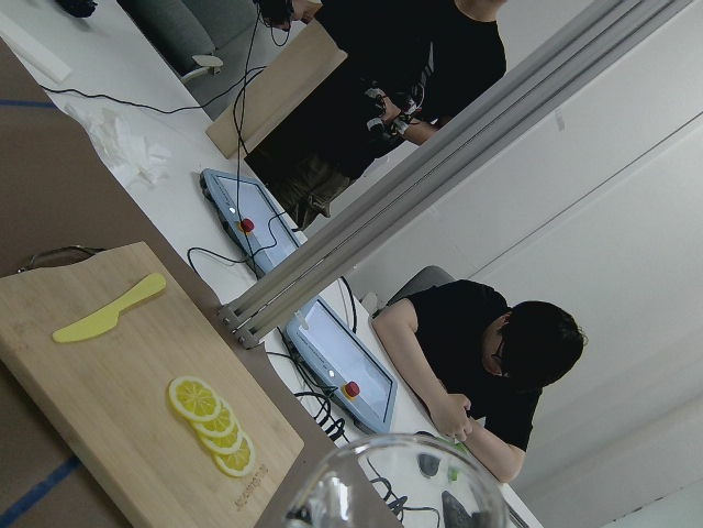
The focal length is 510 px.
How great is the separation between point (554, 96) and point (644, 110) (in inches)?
79.62

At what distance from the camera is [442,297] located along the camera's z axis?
1.44 meters

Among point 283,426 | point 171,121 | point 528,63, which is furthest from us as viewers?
point 171,121

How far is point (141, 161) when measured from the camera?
931 mm

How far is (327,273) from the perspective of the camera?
637 mm

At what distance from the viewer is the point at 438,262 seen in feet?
8.48

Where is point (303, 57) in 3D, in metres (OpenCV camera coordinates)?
(-0.116, -0.484, 1.204)

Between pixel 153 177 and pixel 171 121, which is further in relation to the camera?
pixel 171 121

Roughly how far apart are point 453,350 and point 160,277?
3.179 feet

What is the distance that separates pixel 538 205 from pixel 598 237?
30.9 cm

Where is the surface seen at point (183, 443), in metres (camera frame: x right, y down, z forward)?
(-0.165, 0.178, 0.497)

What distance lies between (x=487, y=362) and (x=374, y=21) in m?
0.91

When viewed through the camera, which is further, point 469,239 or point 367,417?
point 469,239

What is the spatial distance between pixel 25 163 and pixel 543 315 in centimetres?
114.5

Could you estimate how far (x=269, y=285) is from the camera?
0.66 meters

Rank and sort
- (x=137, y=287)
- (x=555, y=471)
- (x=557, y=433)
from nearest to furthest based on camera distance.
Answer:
(x=137, y=287) → (x=555, y=471) → (x=557, y=433)

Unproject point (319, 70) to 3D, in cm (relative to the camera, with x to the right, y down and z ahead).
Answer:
(-8.1, -45.9, 121.9)

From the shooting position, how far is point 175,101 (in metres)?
1.27

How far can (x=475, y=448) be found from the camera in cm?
134.0

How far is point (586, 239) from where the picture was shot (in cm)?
238.7

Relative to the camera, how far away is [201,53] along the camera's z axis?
2215 millimetres

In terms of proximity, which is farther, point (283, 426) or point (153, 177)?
point (153, 177)

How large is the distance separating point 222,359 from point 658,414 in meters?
2.27
